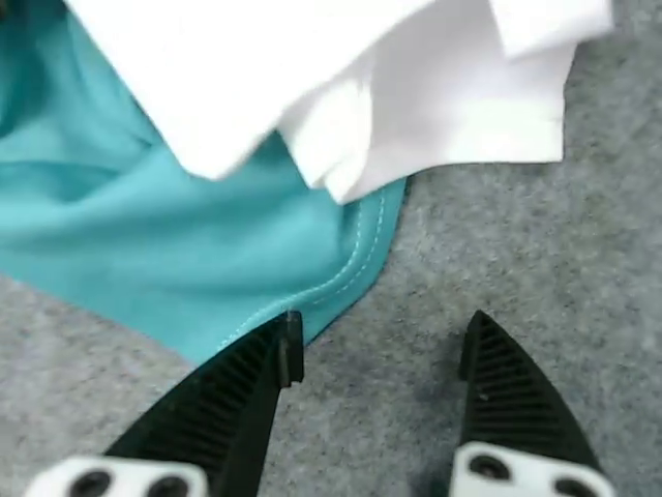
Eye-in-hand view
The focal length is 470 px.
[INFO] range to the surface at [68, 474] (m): 0.072
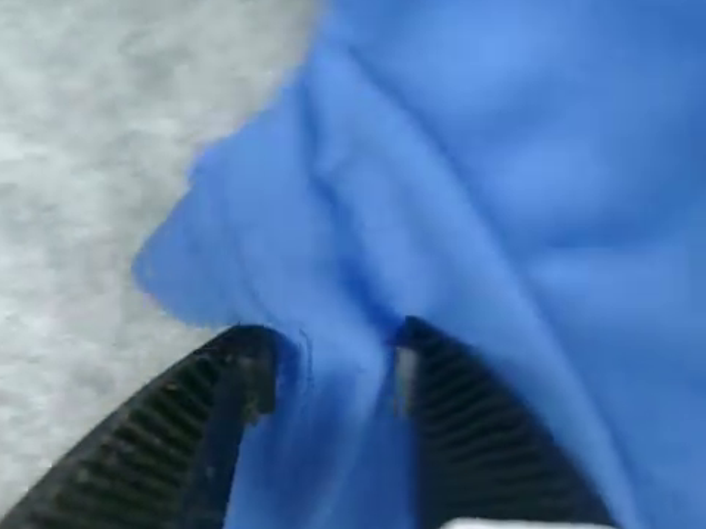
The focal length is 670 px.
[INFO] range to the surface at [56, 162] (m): 0.110
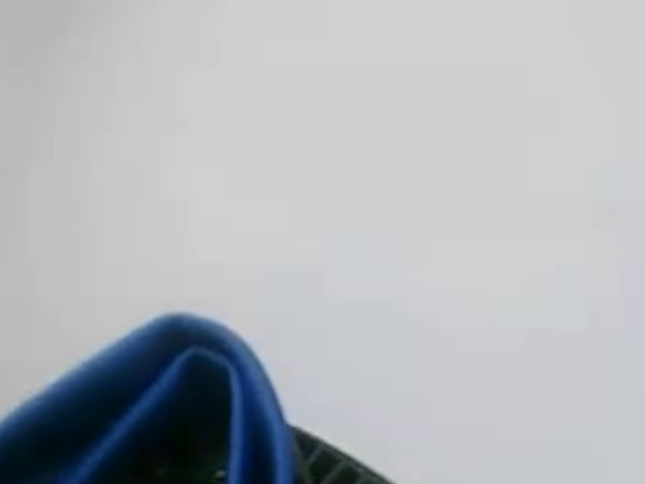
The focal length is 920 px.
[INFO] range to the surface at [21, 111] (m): 0.723
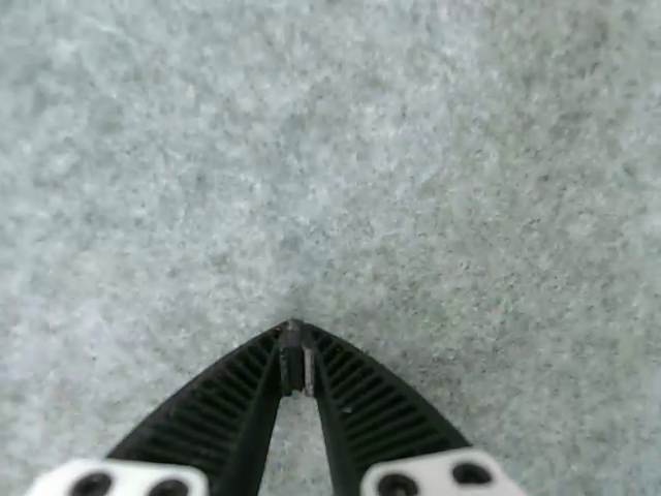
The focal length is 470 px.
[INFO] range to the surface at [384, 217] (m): 0.118
